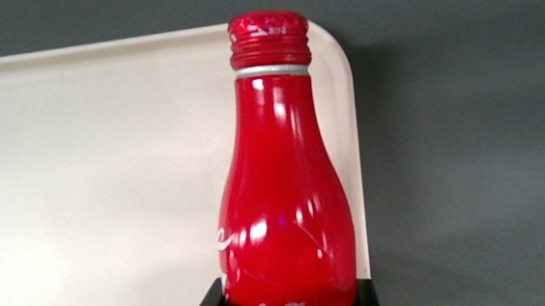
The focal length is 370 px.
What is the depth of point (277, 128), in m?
0.116
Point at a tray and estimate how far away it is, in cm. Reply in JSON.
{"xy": [116, 129], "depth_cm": 20.9}
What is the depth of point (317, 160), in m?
0.122
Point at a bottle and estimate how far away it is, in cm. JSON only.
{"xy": [285, 234], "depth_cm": 11.6}
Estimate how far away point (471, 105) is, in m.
0.187
